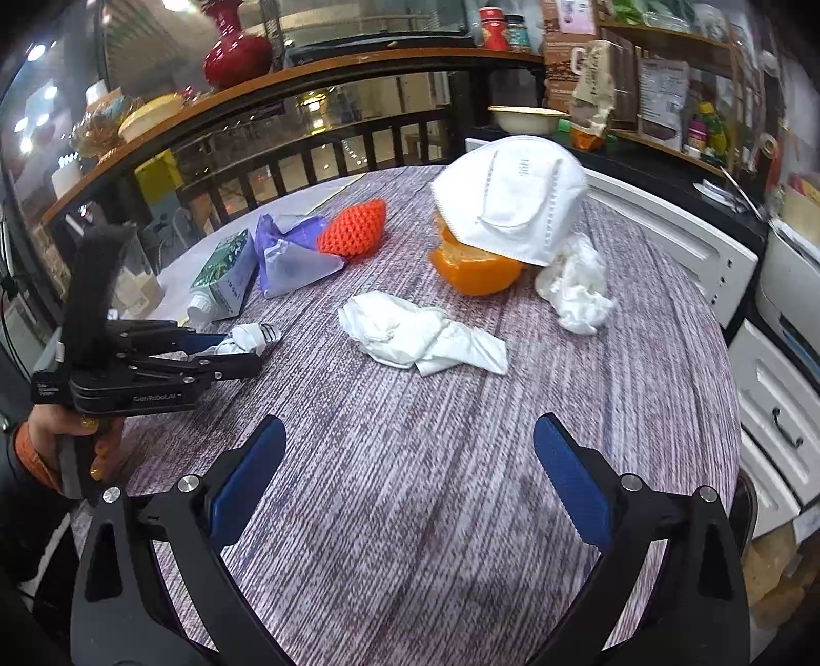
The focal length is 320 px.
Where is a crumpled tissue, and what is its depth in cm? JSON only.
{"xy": [421, 333], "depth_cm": 20.0}
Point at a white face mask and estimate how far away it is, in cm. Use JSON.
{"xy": [513, 200], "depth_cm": 21.1}
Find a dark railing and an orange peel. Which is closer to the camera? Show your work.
Dark railing: pixel (308, 149), depth: about 112.4 cm
Orange peel: pixel (472, 272), depth: about 21.4 cm
Depths: 21.4 < 112.4
Closer to the camera: orange peel
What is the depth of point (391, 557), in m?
0.125
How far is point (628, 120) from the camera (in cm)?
51.5
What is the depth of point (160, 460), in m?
0.172
